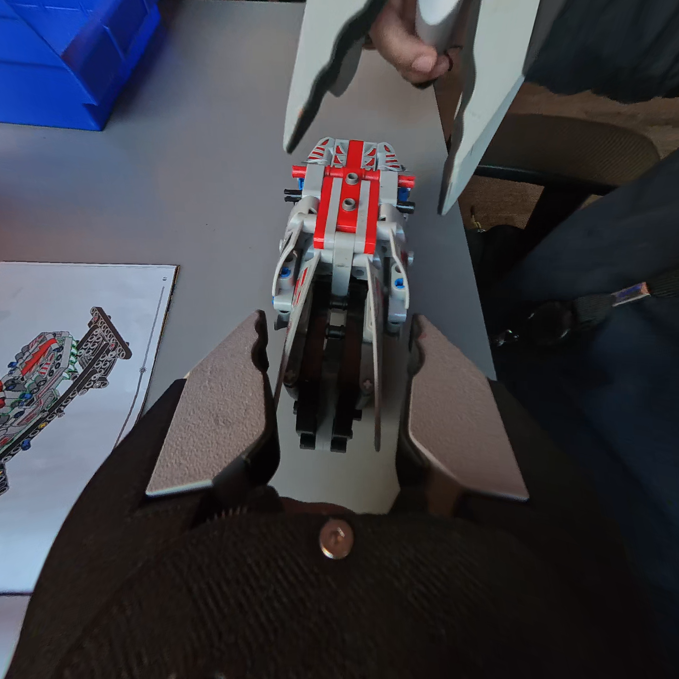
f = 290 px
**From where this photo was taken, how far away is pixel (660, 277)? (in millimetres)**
151

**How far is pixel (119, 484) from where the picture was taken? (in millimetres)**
62

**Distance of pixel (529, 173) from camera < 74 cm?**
Yep

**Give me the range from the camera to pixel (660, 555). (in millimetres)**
138

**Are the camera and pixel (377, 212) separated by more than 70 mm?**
Yep

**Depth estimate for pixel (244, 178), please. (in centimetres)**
24.3

